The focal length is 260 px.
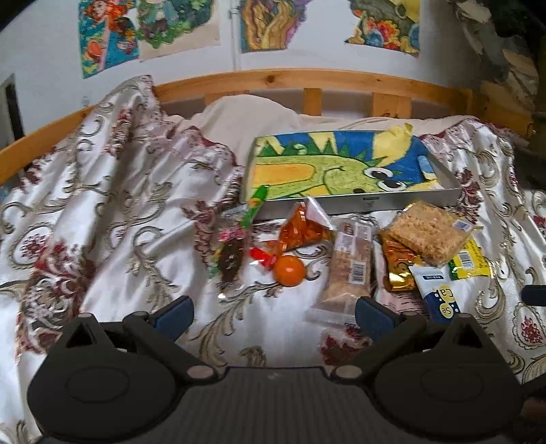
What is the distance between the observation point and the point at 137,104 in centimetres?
43.1

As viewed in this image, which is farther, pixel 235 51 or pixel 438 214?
pixel 235 51

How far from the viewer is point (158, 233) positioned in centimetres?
27.5

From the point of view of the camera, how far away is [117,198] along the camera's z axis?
0.360m

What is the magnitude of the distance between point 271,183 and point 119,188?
0.271 meters

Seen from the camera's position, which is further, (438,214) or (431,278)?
(438,214)

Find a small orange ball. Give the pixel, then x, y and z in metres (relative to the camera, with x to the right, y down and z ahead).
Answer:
(289, 270), at (0.015, 0.034, 0.259)

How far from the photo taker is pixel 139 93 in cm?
42.2

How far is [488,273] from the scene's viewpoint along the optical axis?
21.9 cm

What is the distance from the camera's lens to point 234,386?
0.177 ft

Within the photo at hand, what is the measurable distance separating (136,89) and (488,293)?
0.698 metres

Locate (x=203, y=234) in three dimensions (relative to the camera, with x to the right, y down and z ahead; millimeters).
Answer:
(-89, -4, 306)

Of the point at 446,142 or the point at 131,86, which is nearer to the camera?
the point at 131,86

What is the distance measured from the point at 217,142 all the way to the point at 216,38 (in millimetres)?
354

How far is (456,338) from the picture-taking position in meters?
0.067

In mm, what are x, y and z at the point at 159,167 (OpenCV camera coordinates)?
(-207, -127, 408)

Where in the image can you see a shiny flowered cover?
(112,204)

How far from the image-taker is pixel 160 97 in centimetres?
57.4

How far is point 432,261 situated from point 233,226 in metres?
0.236
